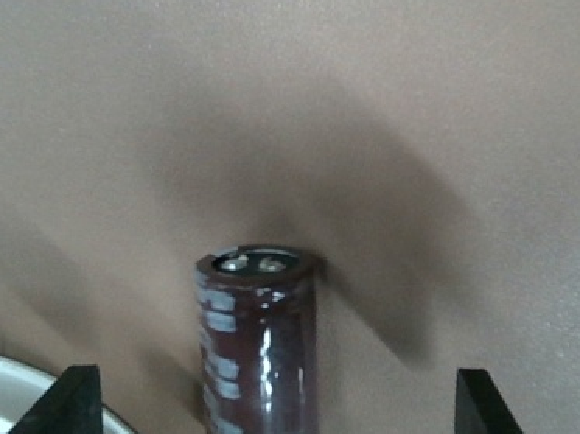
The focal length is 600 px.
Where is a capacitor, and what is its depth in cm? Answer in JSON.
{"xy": [260, 383], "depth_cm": 13.9}
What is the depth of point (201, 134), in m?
0.158
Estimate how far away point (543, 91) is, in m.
0.151
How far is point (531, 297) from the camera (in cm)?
16.1
